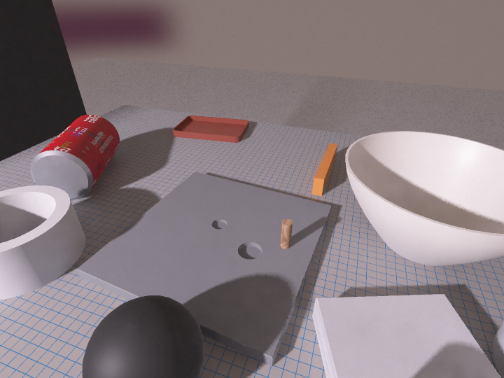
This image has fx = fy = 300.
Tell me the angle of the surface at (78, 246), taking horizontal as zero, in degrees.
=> 90°
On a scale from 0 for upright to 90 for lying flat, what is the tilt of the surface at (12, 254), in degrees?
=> 0°
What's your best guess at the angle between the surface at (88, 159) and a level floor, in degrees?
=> 64°
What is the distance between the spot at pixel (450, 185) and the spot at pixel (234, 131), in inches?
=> 13.4 inches
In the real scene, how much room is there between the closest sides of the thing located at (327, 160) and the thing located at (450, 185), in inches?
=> 1.9 inches
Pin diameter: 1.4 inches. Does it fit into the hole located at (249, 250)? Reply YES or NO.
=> NO
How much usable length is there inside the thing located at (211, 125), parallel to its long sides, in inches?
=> 4.6 inches
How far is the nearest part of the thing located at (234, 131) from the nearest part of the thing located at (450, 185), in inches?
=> 8.9 inches
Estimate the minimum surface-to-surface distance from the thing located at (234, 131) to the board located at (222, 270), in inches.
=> 4.8 inches
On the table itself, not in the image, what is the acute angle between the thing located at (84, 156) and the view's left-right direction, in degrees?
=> 85°
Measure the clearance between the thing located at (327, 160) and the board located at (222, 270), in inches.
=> 1.1 inches
